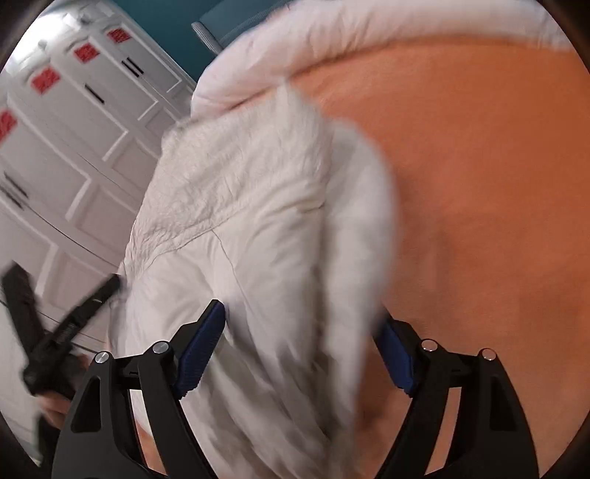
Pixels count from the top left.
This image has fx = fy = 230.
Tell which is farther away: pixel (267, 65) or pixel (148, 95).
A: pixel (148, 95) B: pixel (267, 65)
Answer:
A
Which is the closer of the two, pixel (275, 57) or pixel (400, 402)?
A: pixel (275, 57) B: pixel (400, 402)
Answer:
B
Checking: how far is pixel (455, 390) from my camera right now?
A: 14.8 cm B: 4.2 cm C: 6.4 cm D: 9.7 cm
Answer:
D
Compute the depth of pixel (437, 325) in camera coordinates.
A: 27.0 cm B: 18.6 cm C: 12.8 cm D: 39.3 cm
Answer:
C
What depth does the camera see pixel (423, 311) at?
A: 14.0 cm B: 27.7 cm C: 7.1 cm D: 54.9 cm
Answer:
A
